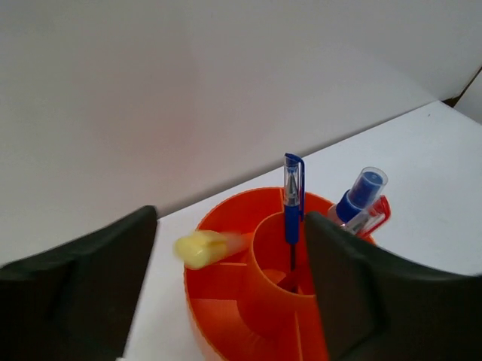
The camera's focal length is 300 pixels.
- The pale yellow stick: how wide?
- Roughly 0.9 inches.
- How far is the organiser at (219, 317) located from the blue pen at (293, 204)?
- roughly 4.4 inches
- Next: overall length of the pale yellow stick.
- It measures roughly 1.8 inches.
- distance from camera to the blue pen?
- I'd say 7.7 inches.
